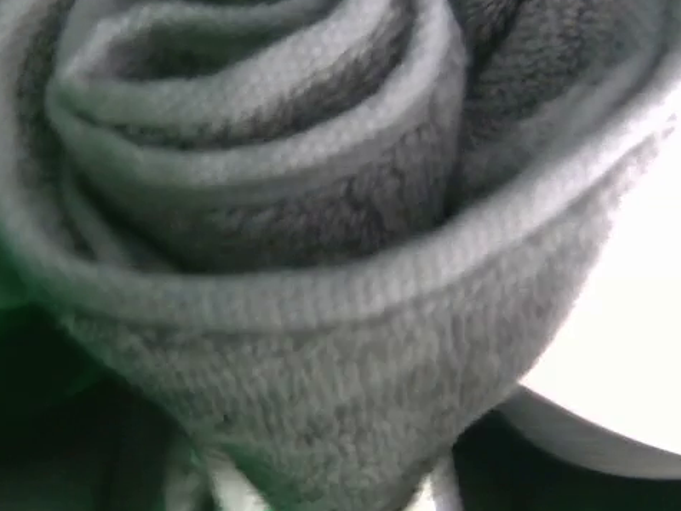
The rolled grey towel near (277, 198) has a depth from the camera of 2.4 in.
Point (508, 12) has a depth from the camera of 2.8 in.
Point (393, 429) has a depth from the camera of 2.8 in.
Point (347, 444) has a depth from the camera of 2.8 in.
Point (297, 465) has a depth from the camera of 2.9 in.
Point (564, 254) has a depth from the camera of 2.4 in.
